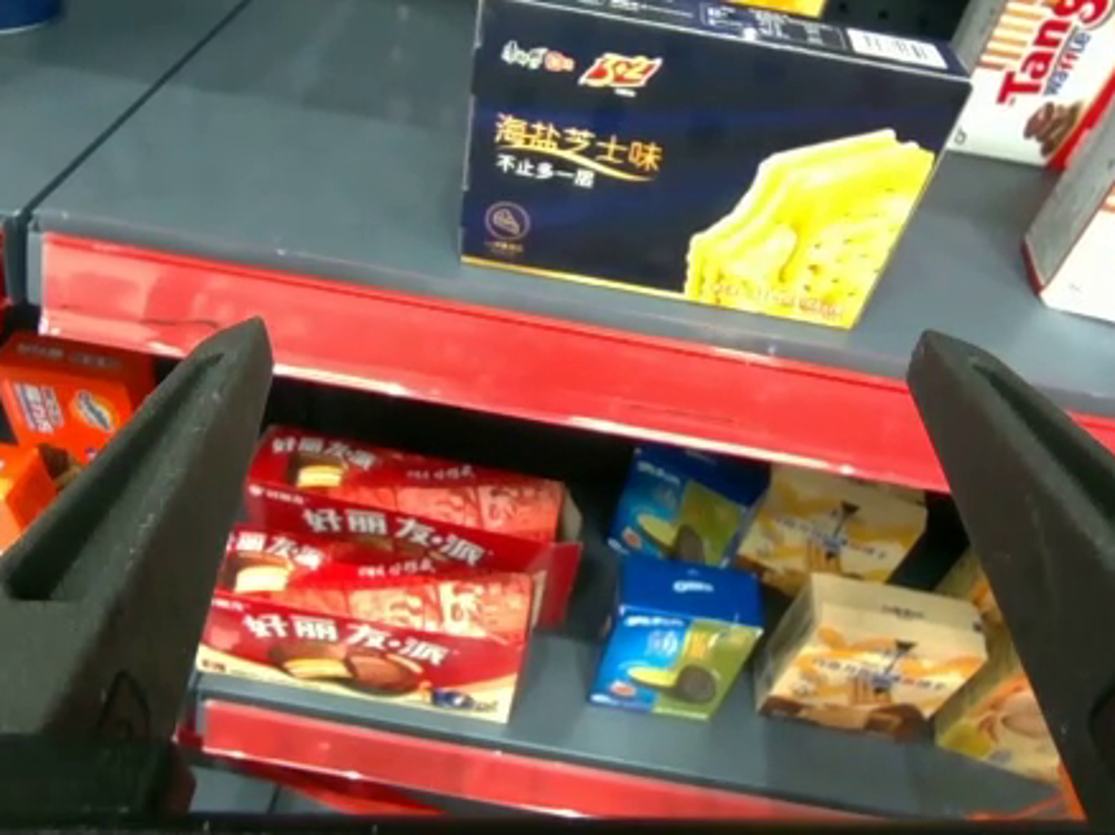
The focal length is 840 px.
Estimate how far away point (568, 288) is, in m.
0.284
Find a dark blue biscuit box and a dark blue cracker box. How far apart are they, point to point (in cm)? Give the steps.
Dark blue biscuit box: pixel (686, 622), depth ~ 47.7 cm
Dark blue cracker box: pixel (708, 136), depth ~ 24.8 cm
Difference in the image plane ~ 21.4 cm
Depth difference = 47.7 - 24.8 = 22.9 cm
Straight-line distance = sqrt(difference in the image plane**2 + depth difference**2) = sqrt(21.4**2 + 22.9**2) = 31.3 cm
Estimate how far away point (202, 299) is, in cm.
28.3
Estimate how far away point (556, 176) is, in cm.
26.3
